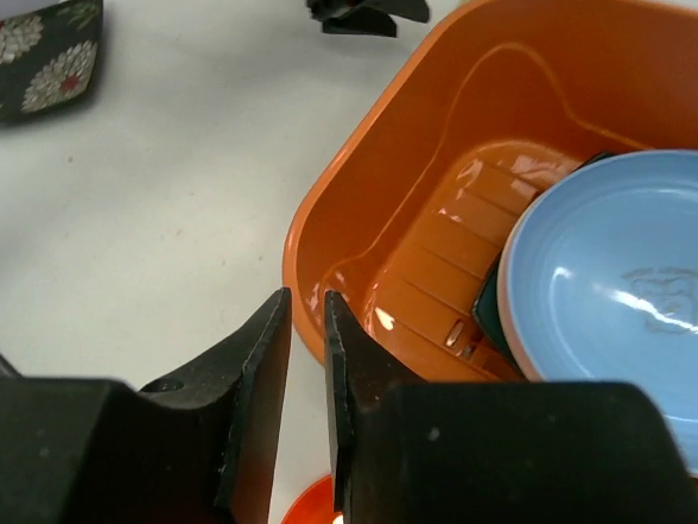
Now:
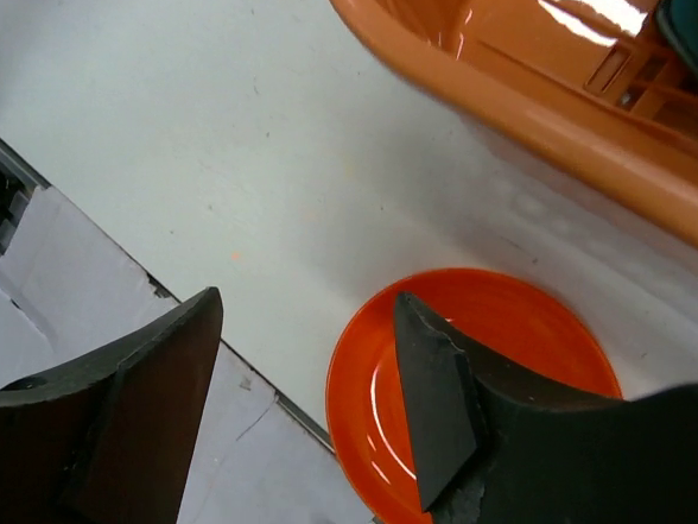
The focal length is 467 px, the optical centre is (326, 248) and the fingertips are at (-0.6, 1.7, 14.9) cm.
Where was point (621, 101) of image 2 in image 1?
[464, 353]
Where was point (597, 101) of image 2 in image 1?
[451, 353]
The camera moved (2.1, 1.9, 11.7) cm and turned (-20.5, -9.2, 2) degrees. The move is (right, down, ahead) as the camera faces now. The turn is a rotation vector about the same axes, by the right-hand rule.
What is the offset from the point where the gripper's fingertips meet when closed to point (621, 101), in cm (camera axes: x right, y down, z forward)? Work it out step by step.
In image 1: (464, 353)
Lens distortion: small
Corrected for the turn = (464, 353) rotated by (20.5, 9.2, -2) degrees = (549, 178)
Shift in y = 178 − 101 = 77 px
Pixels from centre = 178 − 248 = -70 px
Depth = (focal length × move down − pixels from centre × move ahead) ÷ shift = (467 × 1.9 − (-70) × 11.7) ÷ 77 = (887.3 − (-819)) ÷ 77 = 1706.3 ÷ 77 = 22.2 cm
Right of the camera ≈ 14.2 cm
Down from the camera ≈ -7.1 cm
Offset = (right, down, depth) − fingertips = (14.2, -7.1, 22.2) − (-0.6, 1.7, 14.9) = (14.8, -8.8, 7.3) cm
Would the fingertips close on that exact spot? no
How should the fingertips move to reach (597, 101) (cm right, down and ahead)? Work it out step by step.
In image 1: (451, 353)
Lens distortion: small
Corrected for the turn = (451, 353) rotated by (20.5, 9.2, -2) degrees = (535, 179)
Shift in y = 179 − 101 = 78 px
Pixels from centre = 179 − 248 = -69 px
Depth = (focal length × move down − pixels from centre × move ahead) ÷ shift = (467 × 1.9 − (-69) × 11.7) ÷ 78 = (887.3 − (-807.3)) ÷ 78 = 1694.6 ÷ 78 = 21.7 cm
Right of the camera ≈ 12.8 cm
Down from the camera ≈ -6.9 cm
Offset = (right, down, depth) − fingertips = (12.8, -6.9, 21.7) − (-0.6, 1.7, 14.9) = (13.4, -8.6, 6.8) cm
Would the fingertips close on that exact spot? no
